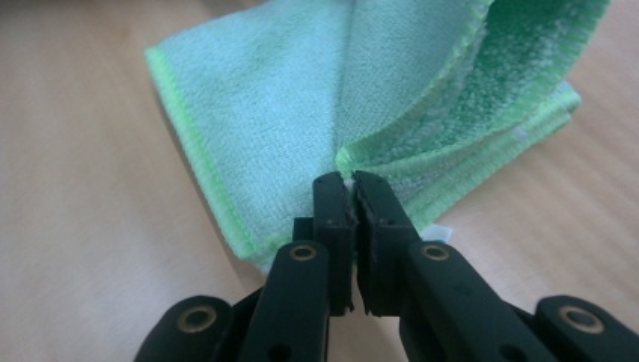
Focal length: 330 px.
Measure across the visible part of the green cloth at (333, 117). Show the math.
True size ≈ 12.0 cm
Endpoints: (186, 155), (577, 56)
Size in pixels = √((577 − 186)² + (155 − 56)²) = 403 px
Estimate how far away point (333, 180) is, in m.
0.09
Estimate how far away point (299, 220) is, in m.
0.08
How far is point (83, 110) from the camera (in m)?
0.15
